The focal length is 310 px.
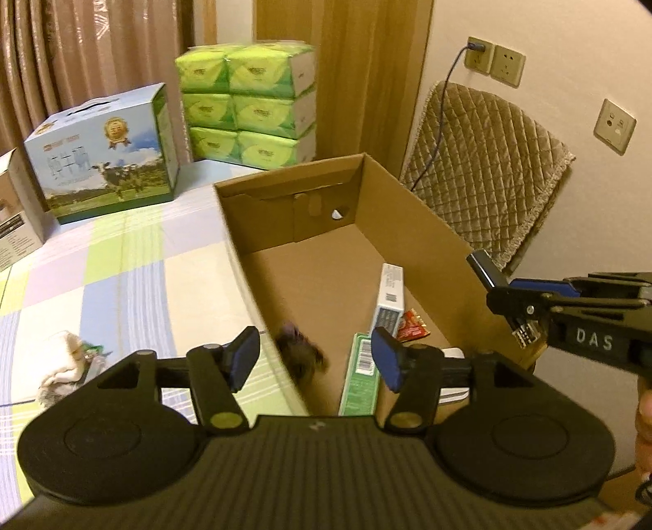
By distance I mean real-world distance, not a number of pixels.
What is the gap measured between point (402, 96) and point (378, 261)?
24.12 inches

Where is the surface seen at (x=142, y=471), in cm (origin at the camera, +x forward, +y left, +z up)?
(3.9, 3.3, -3.9)

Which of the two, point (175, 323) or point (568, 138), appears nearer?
point (175, 323)

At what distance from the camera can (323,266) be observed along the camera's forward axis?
443 mm

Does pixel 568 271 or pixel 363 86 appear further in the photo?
pixel 363 86

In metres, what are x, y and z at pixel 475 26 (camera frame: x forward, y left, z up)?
(0.537, -0.390, 0.604)

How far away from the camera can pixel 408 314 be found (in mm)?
387

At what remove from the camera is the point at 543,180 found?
1.695 feet

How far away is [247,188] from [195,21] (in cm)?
114.9

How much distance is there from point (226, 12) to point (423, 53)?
56.4 centimetres

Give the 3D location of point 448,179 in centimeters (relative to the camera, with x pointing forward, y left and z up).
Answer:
(75.9, -32.9, 22.8)

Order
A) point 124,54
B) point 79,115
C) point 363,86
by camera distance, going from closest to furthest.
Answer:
point 79,115, point 363,86, point 124,54

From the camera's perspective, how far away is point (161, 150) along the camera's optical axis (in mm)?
448

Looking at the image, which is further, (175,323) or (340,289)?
(340,289)

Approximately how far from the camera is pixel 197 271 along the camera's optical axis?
419mm

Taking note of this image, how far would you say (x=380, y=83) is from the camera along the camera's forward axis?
0.724 m

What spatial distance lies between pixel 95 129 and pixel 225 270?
13.30 inches

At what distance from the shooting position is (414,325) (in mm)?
369

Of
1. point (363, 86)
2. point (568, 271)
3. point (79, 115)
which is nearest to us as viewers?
point (79, 115)

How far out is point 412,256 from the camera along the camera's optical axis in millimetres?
392

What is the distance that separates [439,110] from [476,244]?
36.6 cm

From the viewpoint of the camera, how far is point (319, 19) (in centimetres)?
51.6
